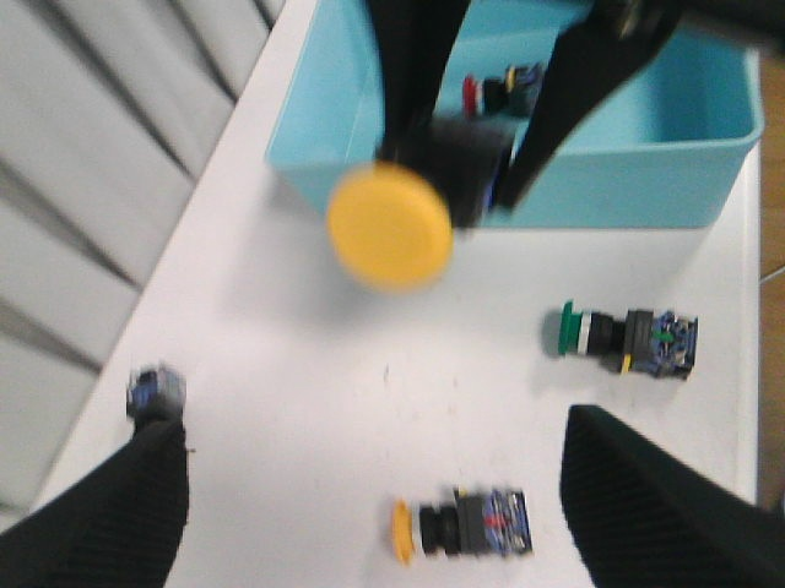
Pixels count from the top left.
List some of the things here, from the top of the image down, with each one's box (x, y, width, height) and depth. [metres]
- light blue bin: [267, 0, 496, 228], 0.337 m
- black plastic part: [494, 0, 187, 209], 0.175 m
- black plastic part: [509, 85, 25, 33], 0.471 m
- black plastic part: [391, 118, 123, 110], 0.190 m
- black plastic part: [623, 310, 31, 53], 0.356 m
- black plastic part: [586, 312, 38, 43], 0.362 m
- black plastic part: [137, 370, 20, 15], 0.439 m
- black plastic part: [126, 393, 57, 38], 0.429 m
- black plastic part: [561, 405, 224, 183], 0.082 m
- black plastic part: [0, 420, 189, 168], 0.079 m
- black plastic part: [456, 495, 35, 60], 0.331 m
- black plastic part: [439, 506, 22, 50], 0.336 m
- black plastic part: [418, 507, 21, 48], 0.338 m

